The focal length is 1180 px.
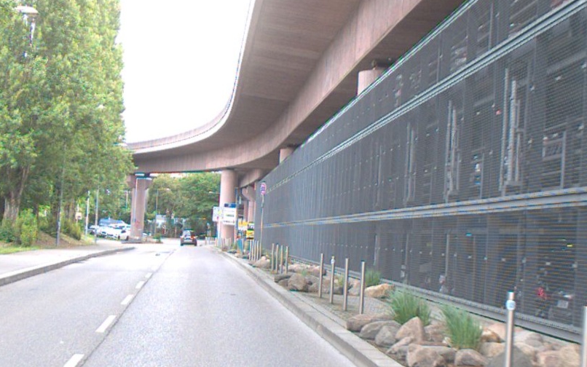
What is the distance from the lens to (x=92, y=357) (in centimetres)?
1373

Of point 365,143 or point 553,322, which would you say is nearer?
point 553,322

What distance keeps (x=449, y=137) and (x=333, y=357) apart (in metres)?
11.4

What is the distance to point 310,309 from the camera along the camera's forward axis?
21071 millimetres

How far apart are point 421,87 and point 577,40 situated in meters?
12.0

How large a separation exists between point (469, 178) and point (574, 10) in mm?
6763

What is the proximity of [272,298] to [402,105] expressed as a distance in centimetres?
726

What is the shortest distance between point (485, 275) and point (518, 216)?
2243 millimetres

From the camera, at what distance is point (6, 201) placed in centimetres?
6353

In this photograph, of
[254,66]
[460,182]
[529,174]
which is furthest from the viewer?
[254,66]

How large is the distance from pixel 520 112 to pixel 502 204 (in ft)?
5.01

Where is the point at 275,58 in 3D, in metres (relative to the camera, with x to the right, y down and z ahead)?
(-1.01, -6.47, 64.40)

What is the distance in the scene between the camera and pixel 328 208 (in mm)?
48771

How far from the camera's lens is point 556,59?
1791 cm

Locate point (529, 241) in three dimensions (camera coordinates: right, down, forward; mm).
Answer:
(3682, 875, 18714)

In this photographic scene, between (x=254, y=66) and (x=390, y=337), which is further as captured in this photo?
(x=254, y=66)

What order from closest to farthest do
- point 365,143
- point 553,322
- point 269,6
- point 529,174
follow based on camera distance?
point 553,322 < point 529,174 < point 365,143 < point 269,6

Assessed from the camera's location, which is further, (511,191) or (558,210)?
(511,191)

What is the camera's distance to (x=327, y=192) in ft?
162

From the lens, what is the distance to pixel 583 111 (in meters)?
16.5

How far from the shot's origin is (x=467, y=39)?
2397 cm

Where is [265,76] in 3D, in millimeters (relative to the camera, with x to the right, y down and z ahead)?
(-1739, -6297, 72470)

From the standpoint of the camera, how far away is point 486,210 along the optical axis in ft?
70.9
